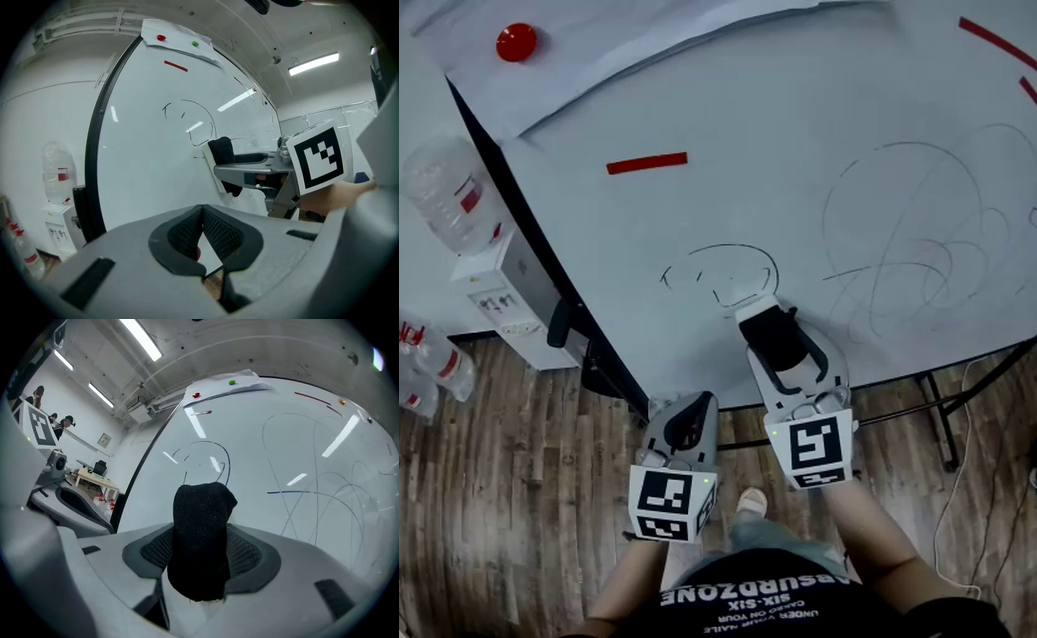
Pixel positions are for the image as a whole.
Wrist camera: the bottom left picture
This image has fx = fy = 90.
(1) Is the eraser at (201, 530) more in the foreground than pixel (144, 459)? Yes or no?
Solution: yes
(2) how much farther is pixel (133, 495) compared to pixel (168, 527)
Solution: 12.4 centimeters
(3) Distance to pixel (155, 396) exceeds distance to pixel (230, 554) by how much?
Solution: 177.9 centimeters
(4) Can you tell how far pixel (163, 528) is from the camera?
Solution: 7.7 centimeters
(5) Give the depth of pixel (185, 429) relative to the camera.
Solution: 22.2 centimeters
